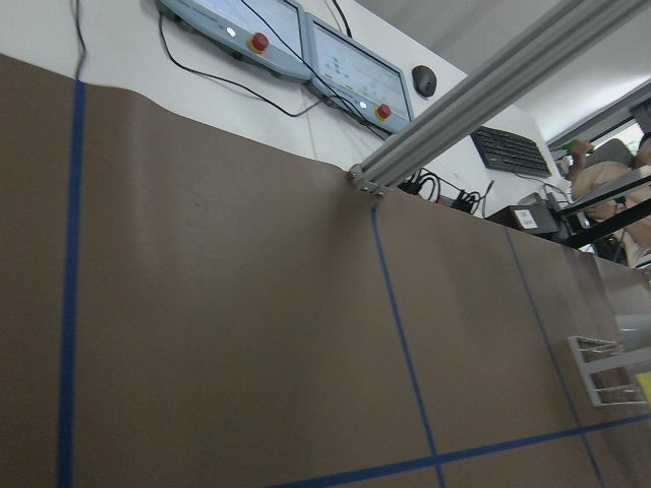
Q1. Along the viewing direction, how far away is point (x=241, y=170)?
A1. 571 millimeters

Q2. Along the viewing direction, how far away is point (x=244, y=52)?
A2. 803 millimeters

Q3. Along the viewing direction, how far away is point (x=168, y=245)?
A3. 465 millimeters

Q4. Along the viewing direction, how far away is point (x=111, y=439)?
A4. 362 millimeters

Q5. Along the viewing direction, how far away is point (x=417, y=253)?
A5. 733 millimeters

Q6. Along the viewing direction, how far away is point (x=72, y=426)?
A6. 350 millimeters

